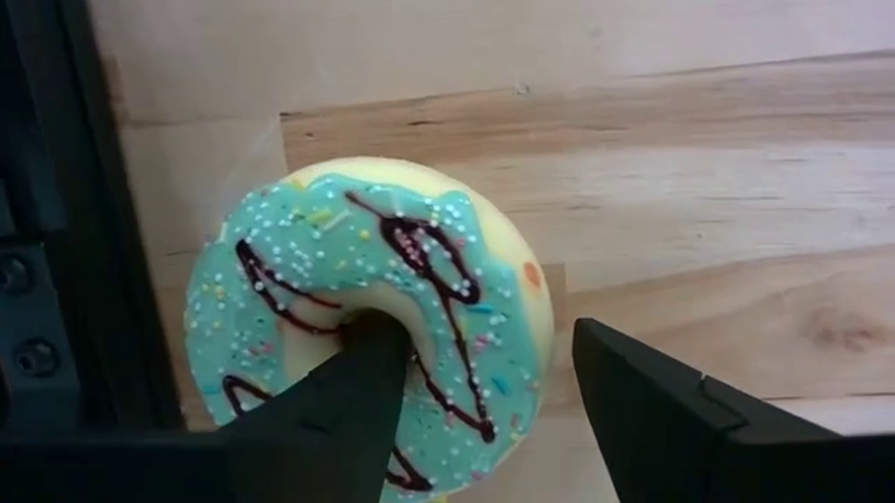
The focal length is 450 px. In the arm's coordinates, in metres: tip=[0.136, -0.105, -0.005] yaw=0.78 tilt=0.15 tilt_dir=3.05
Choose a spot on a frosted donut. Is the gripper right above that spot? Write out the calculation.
Frosted donut: pixel (372, 315)
Spot straight below the gripper: (493, 334)
Offset right in the picture ≈ -0.024 m
Offset up in the picture ≈ 0.013 m
Picture right, in the arm's axes = (cos(yaw), sin(yaw)) = (cos(0.78), sin(0.78)) = (0.711, 0.703)
Picture up, in the arm's axes = (-sin(yaw), cos(yaw)) = (-0.703, 0.711)
Move = offset right * picture right + offset up * picture up = -0.024 * (0.711, 0.703) + 0.013 * (-0.703, 0.711) = (-0.026, -0.008) m
Target = tip + move = (0.136, -0.105) + (-0.026, -0.008) = (0.110, -0.113) m
Distance to move = sqrt((-0.026)^2 + (-0.008)^2) = 0.027 m
Lined up (within 0.02 m)? 0.027 >= 0.02, so no
